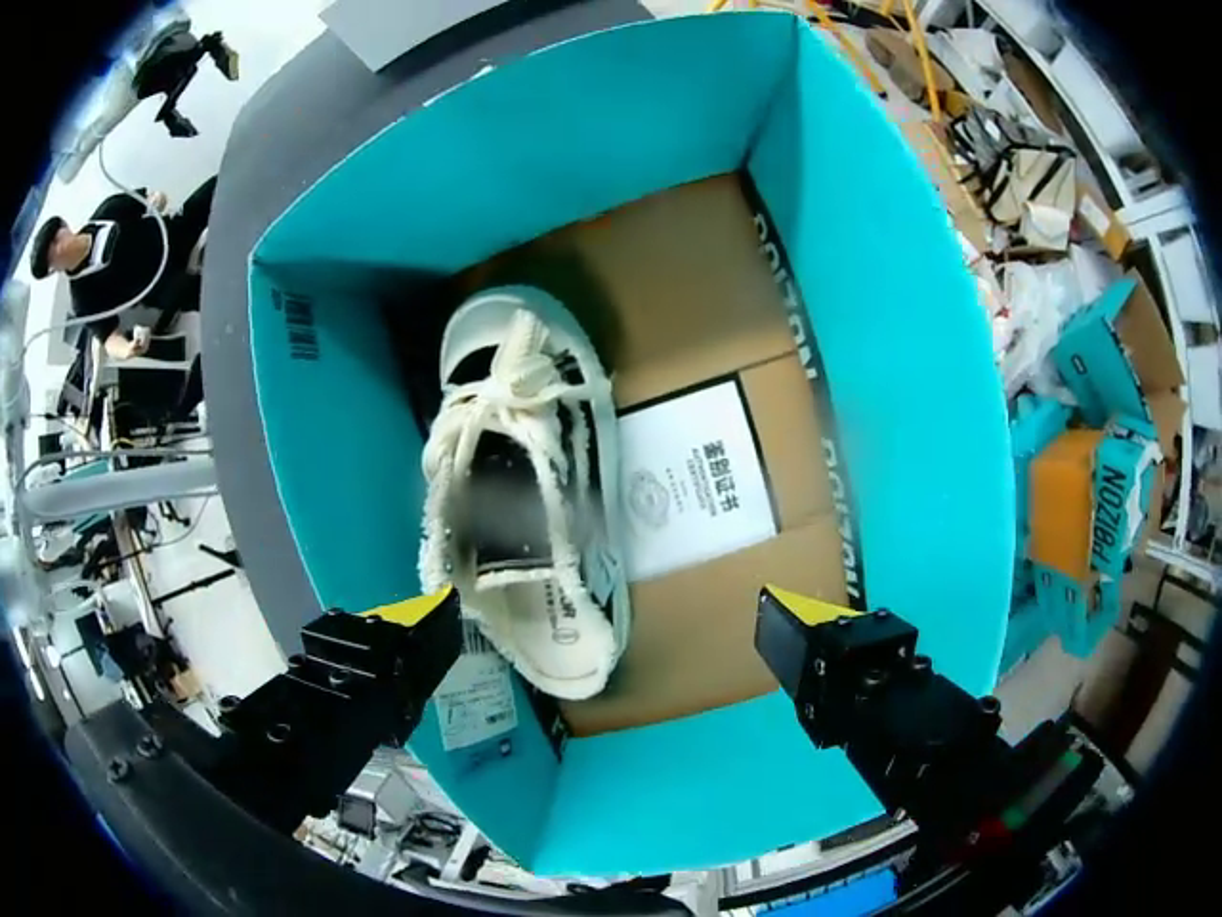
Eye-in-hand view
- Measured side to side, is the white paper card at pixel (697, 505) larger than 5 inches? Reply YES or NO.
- NO
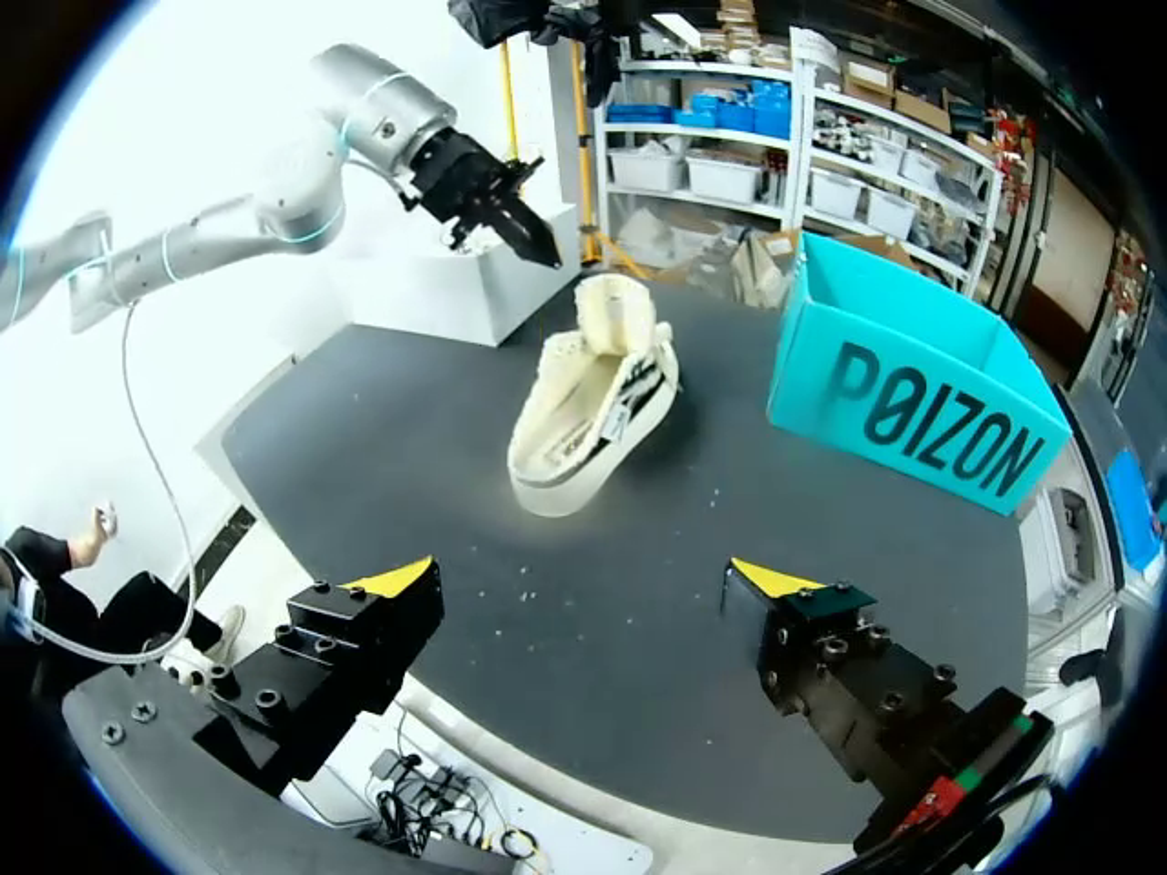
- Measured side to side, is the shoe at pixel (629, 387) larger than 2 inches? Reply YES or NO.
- YES
